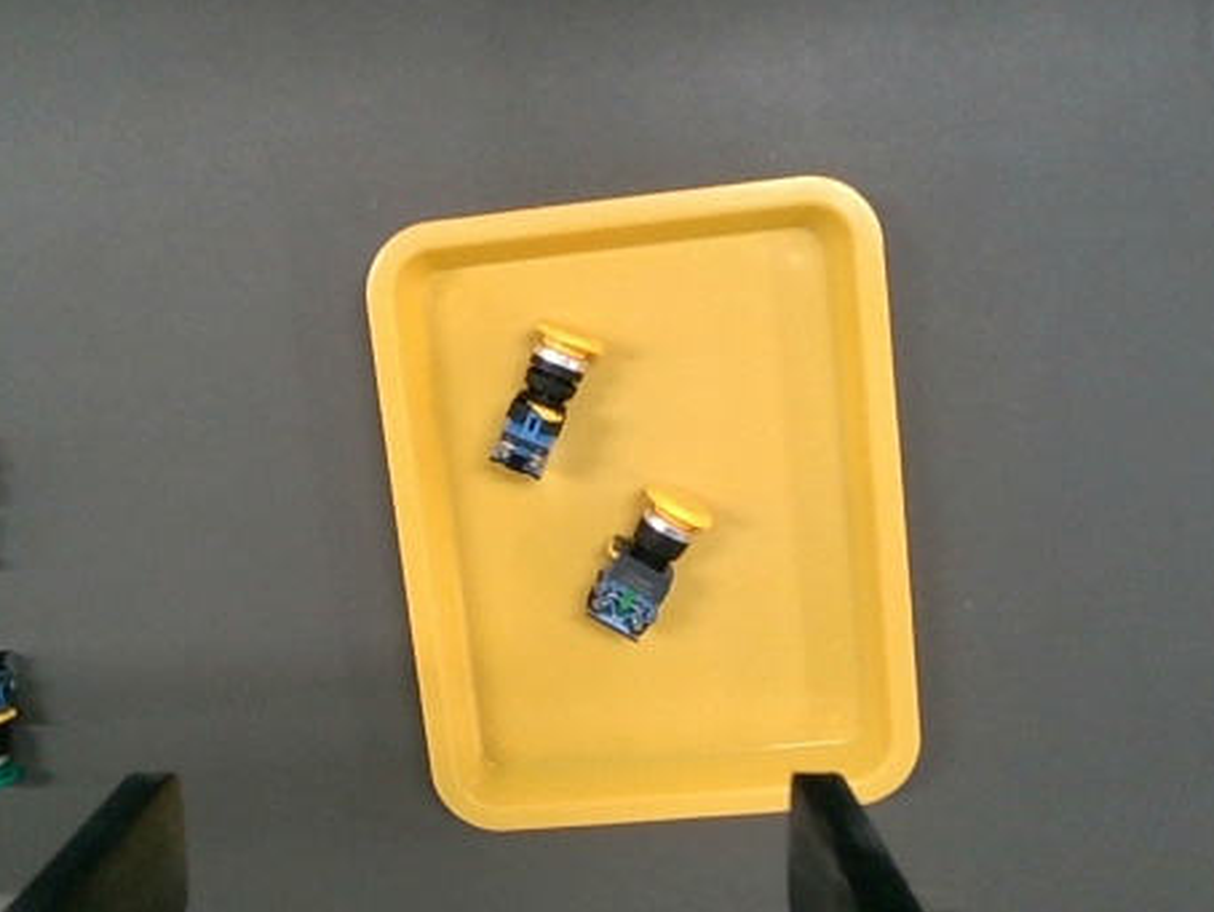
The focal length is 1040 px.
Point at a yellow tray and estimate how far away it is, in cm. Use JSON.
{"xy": [736, 389], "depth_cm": 56.0}
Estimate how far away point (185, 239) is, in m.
0.579
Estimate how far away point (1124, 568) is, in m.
0.554
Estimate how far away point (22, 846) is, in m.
0.638
